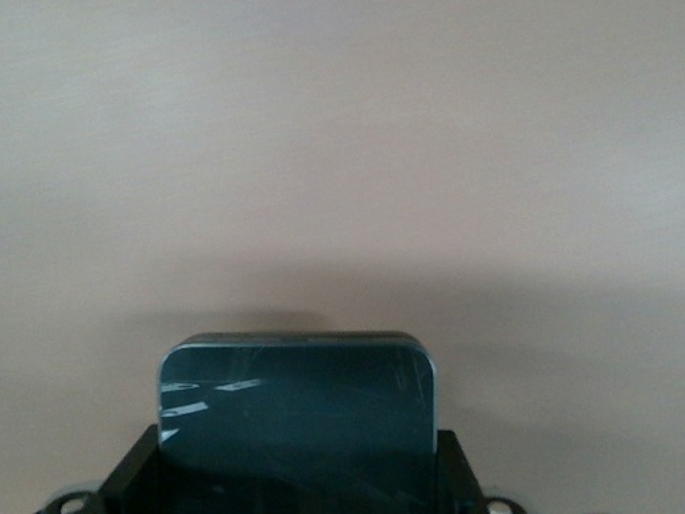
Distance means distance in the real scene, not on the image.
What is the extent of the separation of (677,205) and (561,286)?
0.051m

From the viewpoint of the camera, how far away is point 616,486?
0.196 meters

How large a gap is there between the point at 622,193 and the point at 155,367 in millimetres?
176

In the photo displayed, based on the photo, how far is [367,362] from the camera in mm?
142

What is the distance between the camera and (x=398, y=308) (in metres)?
0.185

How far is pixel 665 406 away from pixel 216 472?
0.537 feet

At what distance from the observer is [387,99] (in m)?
0.178

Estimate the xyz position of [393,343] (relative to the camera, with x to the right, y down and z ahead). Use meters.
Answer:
(0.014, 0.023, 0.142)

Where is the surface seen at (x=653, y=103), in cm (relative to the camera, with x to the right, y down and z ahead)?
(10.9, -5.4, 18.2)

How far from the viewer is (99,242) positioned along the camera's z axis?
7.02 inches

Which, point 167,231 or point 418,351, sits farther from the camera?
point 167,231

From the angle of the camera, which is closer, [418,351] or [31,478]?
[418,351]

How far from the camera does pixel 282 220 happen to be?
0.592 feet

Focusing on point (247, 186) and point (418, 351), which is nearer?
point (418, 351)

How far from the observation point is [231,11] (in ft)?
0.565

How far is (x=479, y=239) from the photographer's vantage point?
184 millimetres

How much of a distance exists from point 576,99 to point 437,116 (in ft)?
0.161

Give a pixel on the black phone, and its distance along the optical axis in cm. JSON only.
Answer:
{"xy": [298, 451], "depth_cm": 14.1}
